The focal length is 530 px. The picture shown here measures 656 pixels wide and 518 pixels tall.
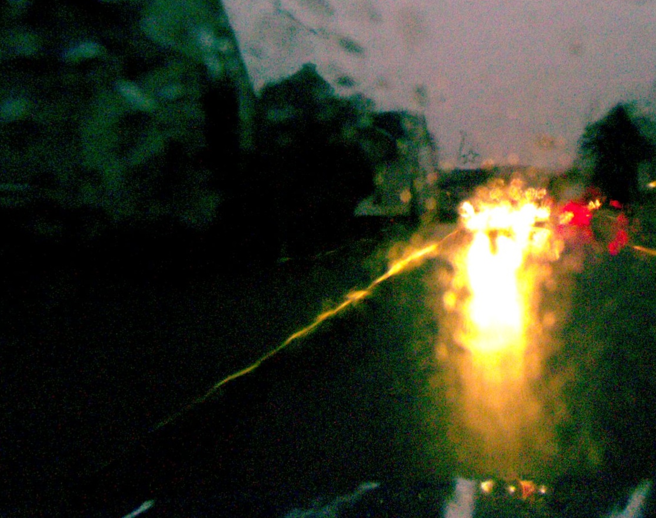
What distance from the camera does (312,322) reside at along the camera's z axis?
852 cm

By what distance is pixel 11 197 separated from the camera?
15.3 metres

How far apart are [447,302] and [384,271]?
425 cm

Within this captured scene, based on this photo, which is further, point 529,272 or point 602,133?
point 602,133

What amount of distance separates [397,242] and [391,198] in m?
24.3

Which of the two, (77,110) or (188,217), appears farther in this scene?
(188,217)

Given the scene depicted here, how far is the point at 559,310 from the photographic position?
26.7 ft

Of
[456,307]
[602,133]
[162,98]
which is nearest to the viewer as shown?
[456,307]

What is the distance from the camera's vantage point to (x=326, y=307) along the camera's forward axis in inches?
380

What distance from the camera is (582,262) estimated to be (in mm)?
14594

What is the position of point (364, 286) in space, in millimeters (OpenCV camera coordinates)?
(922, 621, 12003)

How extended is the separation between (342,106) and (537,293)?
2817 centimetres

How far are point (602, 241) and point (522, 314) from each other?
17715mm

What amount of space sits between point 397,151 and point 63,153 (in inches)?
1374

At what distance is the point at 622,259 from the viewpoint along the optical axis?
49.9 ft

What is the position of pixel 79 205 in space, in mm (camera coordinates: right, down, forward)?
(-5650, -1352, 14827)

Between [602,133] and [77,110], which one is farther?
[602,133]

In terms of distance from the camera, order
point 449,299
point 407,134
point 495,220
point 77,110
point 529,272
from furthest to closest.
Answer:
point 407,134 > point 495,220 > point 77,110 > point 529,272 > point 449,299

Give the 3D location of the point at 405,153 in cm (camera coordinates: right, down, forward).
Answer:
(704, -916, 4630)

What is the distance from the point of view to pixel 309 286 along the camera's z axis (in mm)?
11704

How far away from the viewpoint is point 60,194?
14951 millimetres

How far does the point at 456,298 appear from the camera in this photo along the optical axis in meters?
9.77

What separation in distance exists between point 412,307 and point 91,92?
10129 mm
